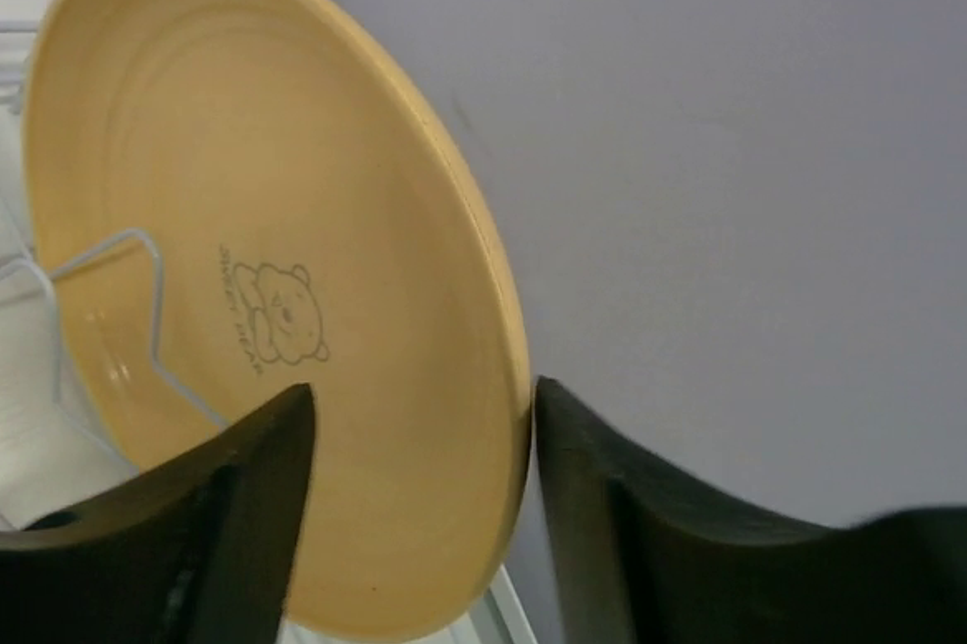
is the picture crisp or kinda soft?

kinda soft and a bit grainy

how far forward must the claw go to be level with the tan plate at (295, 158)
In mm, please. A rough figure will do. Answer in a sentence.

Measured along the approach axis, the fingertips are short of the tan plate at (295, 158) by 57 millimetres.

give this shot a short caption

gripper at a yellow plate in a rack

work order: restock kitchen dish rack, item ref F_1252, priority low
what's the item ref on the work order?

F_1252

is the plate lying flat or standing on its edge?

standing on its edge

